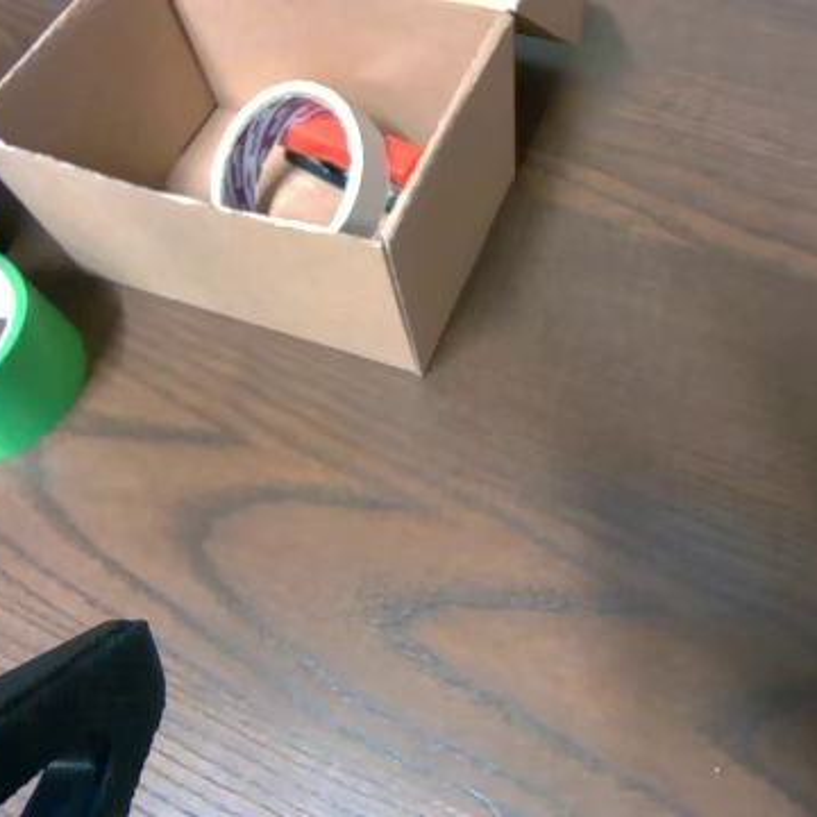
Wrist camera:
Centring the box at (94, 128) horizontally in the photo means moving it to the right.
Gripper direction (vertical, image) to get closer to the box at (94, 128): up.
